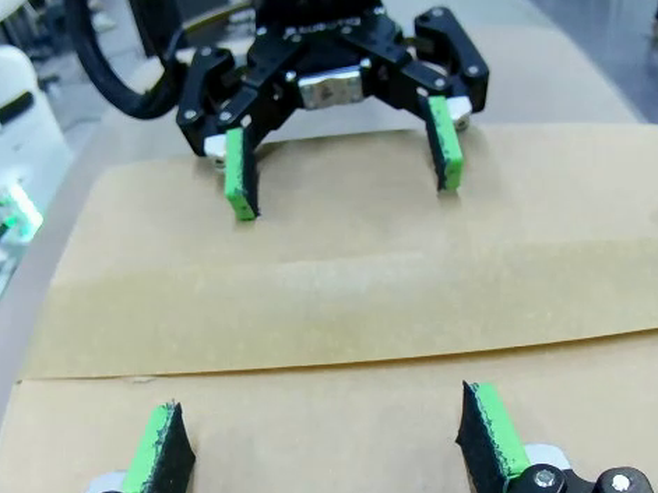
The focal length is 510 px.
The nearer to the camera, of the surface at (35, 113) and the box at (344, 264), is the box at (344, 264).
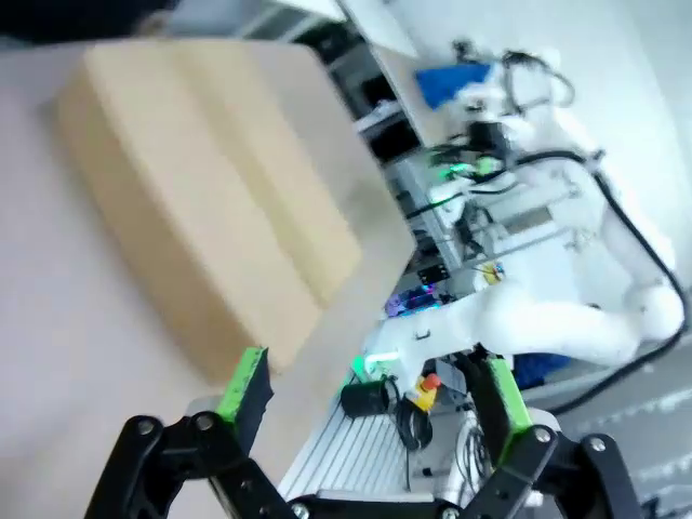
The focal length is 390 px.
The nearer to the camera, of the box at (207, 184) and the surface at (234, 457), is the surface at (234, 457).
